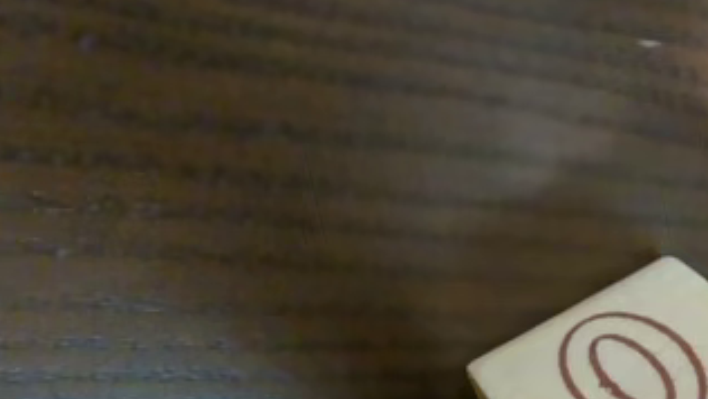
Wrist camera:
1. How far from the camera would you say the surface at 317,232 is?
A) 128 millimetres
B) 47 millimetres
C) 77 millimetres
C
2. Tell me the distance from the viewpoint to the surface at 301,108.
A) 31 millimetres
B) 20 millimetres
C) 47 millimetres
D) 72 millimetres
D
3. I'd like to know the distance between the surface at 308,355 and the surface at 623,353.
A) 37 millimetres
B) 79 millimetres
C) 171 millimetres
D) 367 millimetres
A
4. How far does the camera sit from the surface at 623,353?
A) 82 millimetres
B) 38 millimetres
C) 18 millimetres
A
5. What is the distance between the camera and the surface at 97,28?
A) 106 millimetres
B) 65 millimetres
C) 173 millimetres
B
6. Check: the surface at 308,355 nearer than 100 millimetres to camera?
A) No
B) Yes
B
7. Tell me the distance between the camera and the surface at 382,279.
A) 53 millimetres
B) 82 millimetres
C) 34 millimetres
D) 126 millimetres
B
